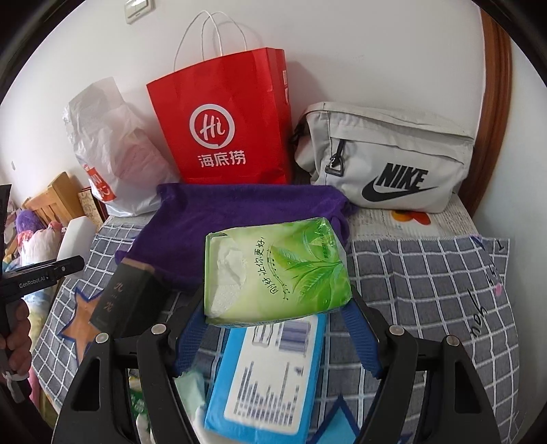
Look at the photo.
Euclidean the surface at (277,160)–the surface at (432,249): 11.9 inches
the surface at (315,403) distance to camera: 6.5 inches
the surface at (432,249) camera range: 10.9 inches
the surface at (377,346) z distance from camera: 2.5 inches
camera range to the surface at (366,73): 11.7 inches
distance camera to the surface at (277,160): 13.6 inches
the surface at (288,263) camera distance: 4.1 inches
